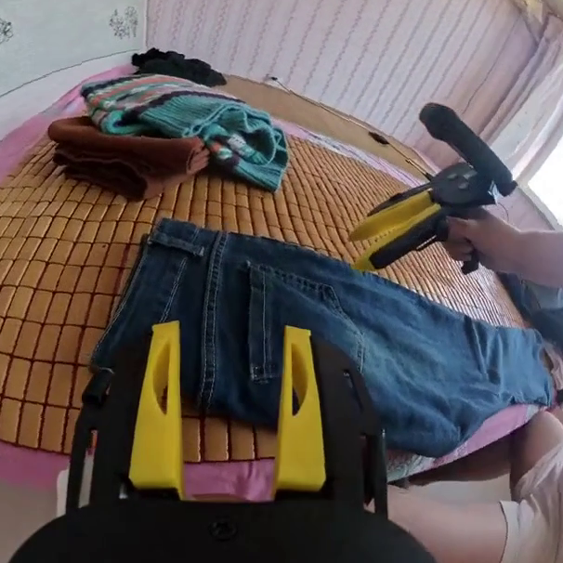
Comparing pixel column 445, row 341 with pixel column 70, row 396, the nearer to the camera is pixel column 70, row 396.
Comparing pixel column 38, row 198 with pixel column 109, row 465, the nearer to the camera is pixel column 109, row 465.
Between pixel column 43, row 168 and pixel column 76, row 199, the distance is 14.7 cm.
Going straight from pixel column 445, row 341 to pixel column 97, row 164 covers 62.7 cm.
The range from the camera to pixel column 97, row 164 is 32.4 cm.
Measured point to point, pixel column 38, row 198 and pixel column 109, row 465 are 43.9 cm apart.
